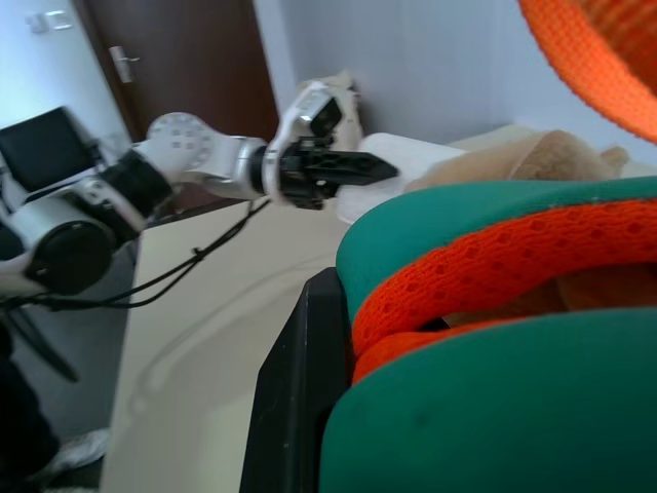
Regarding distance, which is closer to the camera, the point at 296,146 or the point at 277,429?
the point at 277,429

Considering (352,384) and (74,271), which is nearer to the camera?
(352,384)

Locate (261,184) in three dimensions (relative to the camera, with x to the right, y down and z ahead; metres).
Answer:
(-0.059, -0.059, 0.391)

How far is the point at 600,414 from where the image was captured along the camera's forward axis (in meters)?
0.049

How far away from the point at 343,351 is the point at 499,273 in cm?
2.6

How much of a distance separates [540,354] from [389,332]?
0.020 metres

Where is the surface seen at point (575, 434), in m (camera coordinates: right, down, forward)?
(0.031, 0.023, 0.049)

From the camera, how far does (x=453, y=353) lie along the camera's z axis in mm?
55

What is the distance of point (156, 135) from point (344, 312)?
361 millimetres

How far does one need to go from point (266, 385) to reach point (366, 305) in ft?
0.077

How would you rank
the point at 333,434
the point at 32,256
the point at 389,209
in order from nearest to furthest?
the point at 333,434 → the point at 389,209 → the point at 32,256

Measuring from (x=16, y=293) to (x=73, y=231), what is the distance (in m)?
0.060

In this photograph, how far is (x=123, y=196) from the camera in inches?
13.89

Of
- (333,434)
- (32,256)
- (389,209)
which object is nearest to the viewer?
(333,434)

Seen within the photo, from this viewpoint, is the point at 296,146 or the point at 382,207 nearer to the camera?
the point at 382,207

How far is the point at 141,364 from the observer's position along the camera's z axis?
0.404 m

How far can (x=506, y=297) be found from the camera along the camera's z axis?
61 millimetres

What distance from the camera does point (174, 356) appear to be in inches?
15.98

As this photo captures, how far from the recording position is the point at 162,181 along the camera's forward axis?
14.74 inches

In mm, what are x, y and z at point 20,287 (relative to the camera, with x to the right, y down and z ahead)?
(-225, 30, 298)

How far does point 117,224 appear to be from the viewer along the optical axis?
34.9 centimetres

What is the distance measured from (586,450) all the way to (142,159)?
385 mm

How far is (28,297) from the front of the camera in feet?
1.012
